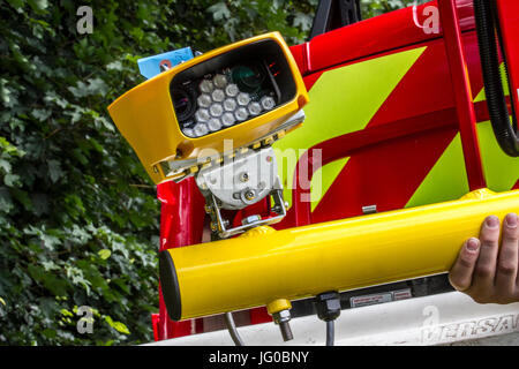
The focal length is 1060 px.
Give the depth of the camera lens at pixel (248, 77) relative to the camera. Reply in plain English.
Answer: The camera lens at pixel (248, 77) sits about 100.3 cm away.
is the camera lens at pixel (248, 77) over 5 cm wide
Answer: Nope.
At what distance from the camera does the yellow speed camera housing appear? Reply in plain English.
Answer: Its depth is about 99.1 cm.
